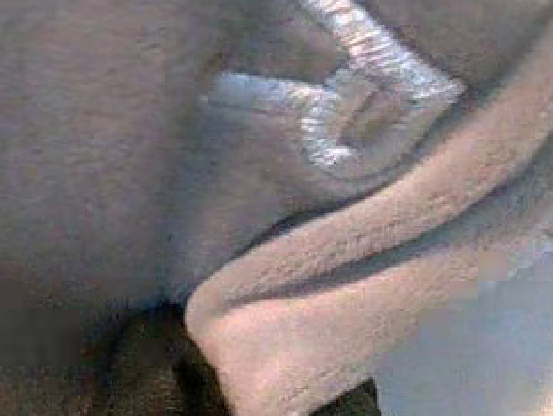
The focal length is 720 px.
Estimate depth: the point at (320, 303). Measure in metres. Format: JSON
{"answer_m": 0.072}
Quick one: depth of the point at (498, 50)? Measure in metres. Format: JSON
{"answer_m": 0.070}
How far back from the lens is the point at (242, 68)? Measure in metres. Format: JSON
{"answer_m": 0.069}
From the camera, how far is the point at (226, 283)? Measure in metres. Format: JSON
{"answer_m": 0.076}
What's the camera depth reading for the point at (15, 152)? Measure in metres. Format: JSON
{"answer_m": 0.067}
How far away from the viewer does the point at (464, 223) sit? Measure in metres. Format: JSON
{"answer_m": 0.073}
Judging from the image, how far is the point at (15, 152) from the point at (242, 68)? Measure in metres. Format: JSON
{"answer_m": 0.023}
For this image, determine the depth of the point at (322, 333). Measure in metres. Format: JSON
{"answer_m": 0.071}
